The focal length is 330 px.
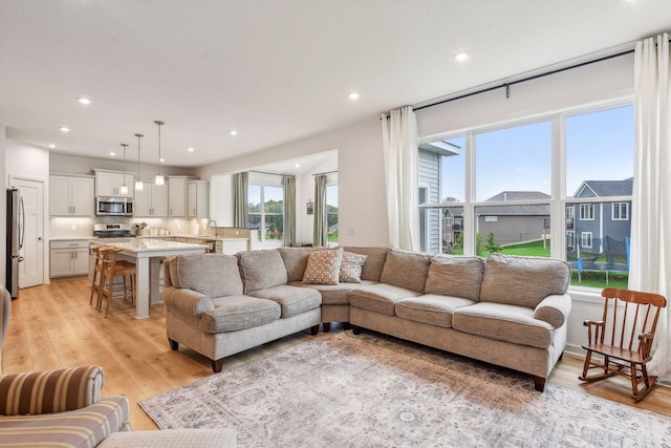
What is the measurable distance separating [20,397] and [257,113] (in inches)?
154

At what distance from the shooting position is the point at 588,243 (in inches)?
130

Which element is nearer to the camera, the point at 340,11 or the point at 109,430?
the point at 109,430

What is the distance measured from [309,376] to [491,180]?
3014 millimetres

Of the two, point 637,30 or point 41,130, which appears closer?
point 637,30

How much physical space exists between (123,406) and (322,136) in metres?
4.80

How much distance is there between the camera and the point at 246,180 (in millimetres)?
8750

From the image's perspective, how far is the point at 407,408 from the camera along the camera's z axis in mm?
2244

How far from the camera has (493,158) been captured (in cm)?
398

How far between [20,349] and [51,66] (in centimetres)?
273

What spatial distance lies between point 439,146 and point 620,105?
185 centimetres

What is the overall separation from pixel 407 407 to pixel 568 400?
1.18m

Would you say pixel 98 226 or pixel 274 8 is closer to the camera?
pixel 274 8

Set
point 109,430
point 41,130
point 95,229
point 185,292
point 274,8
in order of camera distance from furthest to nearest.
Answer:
1. point 95,229
2. point 41,130
3. point 185,292
4. point 274,8
5. point 109,430

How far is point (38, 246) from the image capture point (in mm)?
6305

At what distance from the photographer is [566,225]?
3.42m

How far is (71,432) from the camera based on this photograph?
3.91 ft

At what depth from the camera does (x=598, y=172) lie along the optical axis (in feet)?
10.7

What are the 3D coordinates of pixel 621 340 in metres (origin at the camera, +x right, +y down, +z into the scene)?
(2.30, 0.94, 2.66)

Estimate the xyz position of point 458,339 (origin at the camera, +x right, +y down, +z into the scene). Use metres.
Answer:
(1.08, 1.02, 2.91)

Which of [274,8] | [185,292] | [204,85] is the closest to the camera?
[274,8]

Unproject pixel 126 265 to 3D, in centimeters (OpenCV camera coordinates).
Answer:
(-304, 61, 482)

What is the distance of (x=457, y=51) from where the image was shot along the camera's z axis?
292 centimetres
